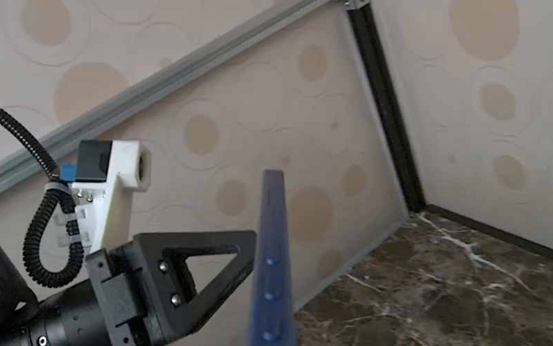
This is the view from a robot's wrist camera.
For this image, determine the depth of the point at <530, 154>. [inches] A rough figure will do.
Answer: 26 inches
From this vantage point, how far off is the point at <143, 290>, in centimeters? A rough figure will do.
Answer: 28 centimeters
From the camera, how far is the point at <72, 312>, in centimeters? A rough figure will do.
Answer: 29 centimeters
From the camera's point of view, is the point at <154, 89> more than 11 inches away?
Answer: yes
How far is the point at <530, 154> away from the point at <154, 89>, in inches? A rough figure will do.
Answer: 21 inches
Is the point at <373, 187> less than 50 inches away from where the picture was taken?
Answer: yes
